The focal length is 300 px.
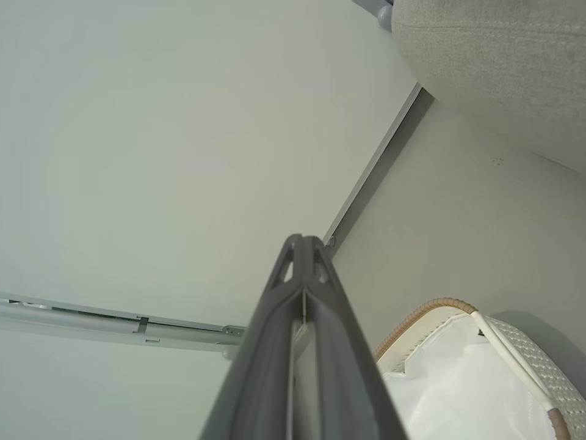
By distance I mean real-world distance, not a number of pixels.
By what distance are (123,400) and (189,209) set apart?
1.512ft

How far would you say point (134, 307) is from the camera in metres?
0.878

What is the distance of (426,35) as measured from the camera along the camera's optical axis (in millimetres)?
297

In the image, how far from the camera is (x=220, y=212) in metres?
0.762

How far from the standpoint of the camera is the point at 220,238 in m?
0.803

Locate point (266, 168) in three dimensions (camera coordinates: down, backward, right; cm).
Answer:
(-12.3, -72.1, -6.4)

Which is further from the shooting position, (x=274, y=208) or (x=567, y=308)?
(x=274, y=208)

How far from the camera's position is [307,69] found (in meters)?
0.618

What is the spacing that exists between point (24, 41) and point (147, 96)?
21.4 centimetres

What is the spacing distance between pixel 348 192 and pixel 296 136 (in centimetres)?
21.0

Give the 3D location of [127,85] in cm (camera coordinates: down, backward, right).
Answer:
(-26.2, -57.5, -32.2)

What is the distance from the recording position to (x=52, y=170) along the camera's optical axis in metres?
0.624

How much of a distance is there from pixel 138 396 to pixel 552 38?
35.44 inches

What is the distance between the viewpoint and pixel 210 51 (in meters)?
0.572

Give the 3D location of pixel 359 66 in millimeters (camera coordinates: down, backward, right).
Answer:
(-327, -631, 141)

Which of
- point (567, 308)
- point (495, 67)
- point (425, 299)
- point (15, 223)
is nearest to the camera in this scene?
point (495, 67)

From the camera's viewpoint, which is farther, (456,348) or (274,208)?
(274,208)

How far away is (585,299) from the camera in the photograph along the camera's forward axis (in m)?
0.372

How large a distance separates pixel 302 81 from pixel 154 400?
80.2 centimetres

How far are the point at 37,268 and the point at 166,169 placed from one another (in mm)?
438

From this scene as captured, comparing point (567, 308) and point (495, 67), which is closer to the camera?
point (495, 67)

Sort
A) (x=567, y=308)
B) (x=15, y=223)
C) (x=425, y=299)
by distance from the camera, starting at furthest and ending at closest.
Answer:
(x=15, y=223) → (x=425, y=299) → (x=567, y=308)

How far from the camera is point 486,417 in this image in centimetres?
39.4
